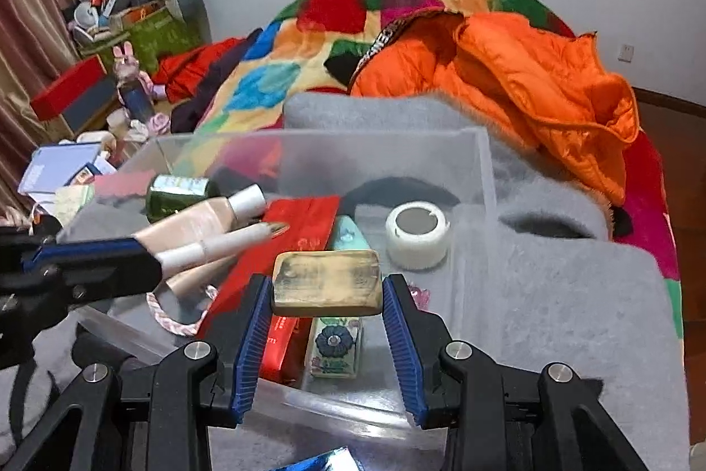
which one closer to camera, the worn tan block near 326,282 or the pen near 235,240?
the worn tan block
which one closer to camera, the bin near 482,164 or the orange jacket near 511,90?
the bin
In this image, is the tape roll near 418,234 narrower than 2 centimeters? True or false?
false
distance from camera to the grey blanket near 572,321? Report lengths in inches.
6 inches
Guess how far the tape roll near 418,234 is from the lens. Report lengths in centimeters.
20 centimeters
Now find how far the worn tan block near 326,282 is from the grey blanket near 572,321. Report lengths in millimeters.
147 millimeters
